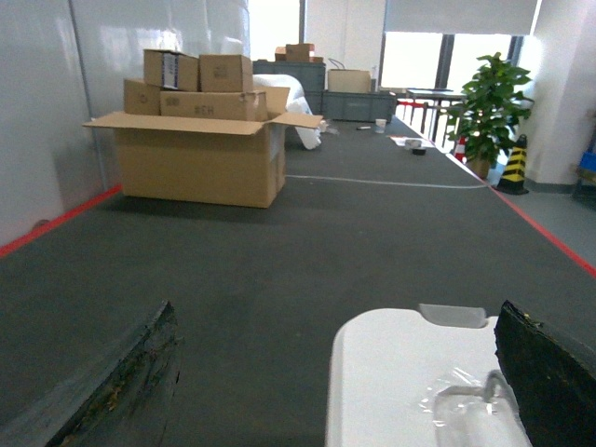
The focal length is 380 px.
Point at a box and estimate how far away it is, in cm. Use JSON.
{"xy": [224, 72], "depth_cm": 109.2}
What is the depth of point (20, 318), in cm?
61.0
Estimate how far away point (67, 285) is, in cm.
70.5
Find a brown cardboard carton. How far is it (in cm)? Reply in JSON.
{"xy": [142, 97], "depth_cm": 107.9}
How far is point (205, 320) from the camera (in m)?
0.62
